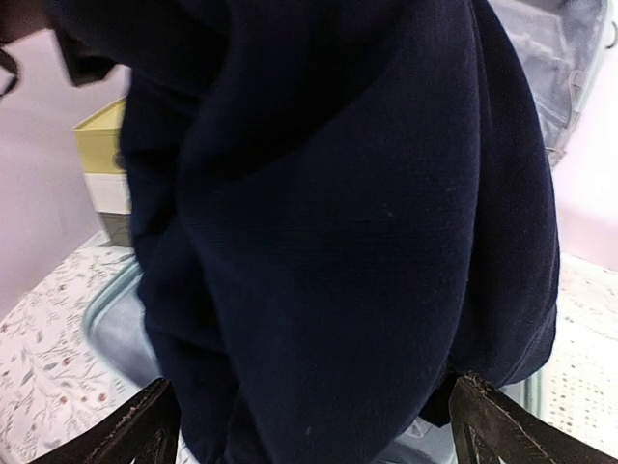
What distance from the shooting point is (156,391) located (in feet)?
0.27

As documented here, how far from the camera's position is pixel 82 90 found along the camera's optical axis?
17.92 inches

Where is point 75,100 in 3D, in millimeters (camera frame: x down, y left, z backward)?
(-230, 417, -449)

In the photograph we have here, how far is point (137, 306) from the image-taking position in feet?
0.95

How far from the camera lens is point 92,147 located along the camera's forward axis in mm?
375

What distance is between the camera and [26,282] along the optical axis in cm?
41.6

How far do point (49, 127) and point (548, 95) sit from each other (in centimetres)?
81.8

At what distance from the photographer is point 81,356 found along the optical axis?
1.097 feet

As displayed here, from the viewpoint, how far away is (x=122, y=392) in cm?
30.9

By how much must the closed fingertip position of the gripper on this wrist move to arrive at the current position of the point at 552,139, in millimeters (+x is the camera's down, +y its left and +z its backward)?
(-183, -349, -281)

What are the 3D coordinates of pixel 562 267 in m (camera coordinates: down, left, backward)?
(0.073, -0.494, -0.512)

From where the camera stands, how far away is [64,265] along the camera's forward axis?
1.487ft

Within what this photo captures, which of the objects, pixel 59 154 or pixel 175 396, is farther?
pixel 59 154

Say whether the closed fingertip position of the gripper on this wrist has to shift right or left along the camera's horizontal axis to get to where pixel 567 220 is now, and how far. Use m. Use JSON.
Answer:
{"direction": "right", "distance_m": 0.503}

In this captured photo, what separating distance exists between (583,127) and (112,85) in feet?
2.83

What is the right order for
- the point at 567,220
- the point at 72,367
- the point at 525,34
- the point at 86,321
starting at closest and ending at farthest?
the point at 86,321, the point at 72,367, the point at 525,34, the point at 567,220

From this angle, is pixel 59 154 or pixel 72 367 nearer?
pixel 72 367

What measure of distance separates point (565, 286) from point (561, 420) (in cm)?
27.6

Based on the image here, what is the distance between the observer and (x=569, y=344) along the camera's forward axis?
0.38 m

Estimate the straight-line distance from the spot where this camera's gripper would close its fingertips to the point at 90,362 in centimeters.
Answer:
38.6

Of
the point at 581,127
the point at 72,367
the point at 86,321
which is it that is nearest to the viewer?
the point at 86,321

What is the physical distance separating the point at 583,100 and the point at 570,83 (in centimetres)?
4.2

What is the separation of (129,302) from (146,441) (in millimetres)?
255

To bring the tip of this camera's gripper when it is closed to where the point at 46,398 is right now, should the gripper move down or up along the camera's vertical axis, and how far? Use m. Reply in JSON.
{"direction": "down", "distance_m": 0.156}

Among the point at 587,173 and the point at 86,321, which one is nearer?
the point at 86,321

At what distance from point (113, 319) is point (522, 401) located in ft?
1.27

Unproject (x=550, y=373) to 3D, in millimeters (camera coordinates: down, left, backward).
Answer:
(198, -332, -340)
